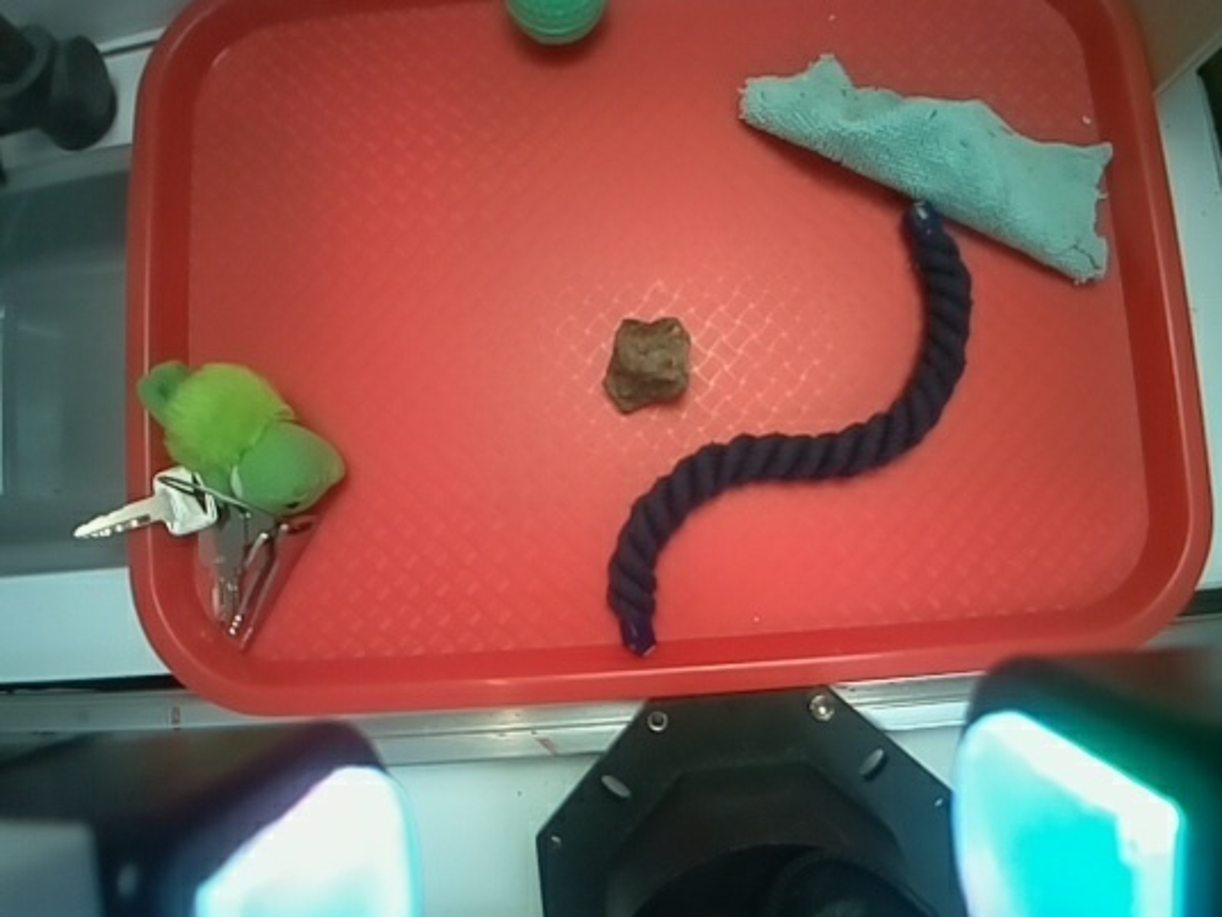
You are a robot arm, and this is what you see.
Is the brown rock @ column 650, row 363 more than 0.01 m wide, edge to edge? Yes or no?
Yes
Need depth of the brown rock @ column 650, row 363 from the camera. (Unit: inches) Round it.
11 in
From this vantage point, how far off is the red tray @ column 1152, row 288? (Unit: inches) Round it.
11 in
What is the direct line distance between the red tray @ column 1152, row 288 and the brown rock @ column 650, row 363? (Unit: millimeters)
201 mm
